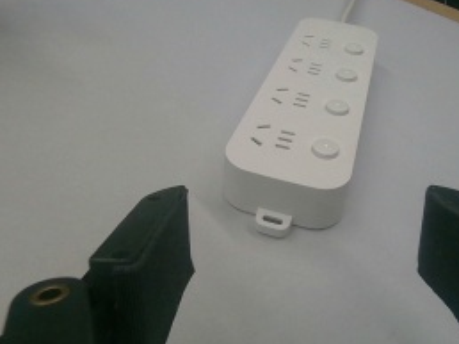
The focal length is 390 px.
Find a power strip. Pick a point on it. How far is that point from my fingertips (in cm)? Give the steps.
Where the fingertips would meet: at (293, 209), depth ≈ 11.2 cm
Power strip: at (296, 138), depth ≈ 21.0 cm
Forward = object depth - fingertip depth = 21.0 - 11.2 = 9.8 cm
Right of the fingertips ≈ 0.9 cm
Down from the fingertips ≈ -3.3 cm
Total distance = sqrt(forward^2 + right^2 + down^2) = sqrt(9.8^2 + 0.9^2 + (-3.3)^2) = 10.4 cm
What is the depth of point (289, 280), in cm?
18.4
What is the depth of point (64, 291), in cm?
6.5
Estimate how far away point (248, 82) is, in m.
0.30
